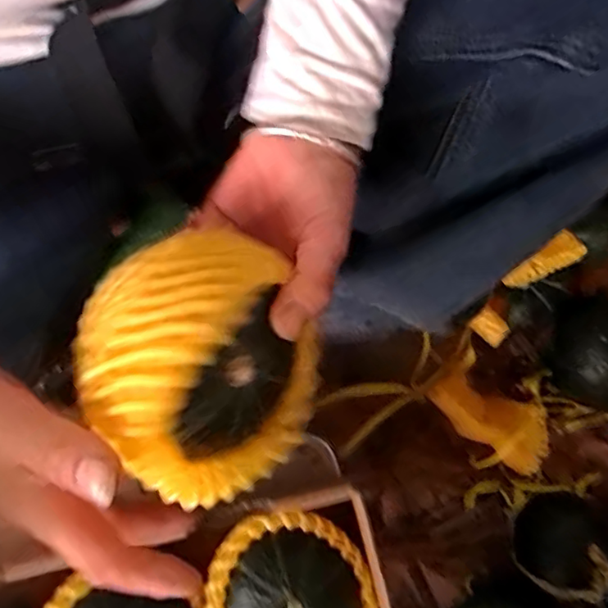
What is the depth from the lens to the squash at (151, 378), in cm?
27.4
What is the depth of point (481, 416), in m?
0.498
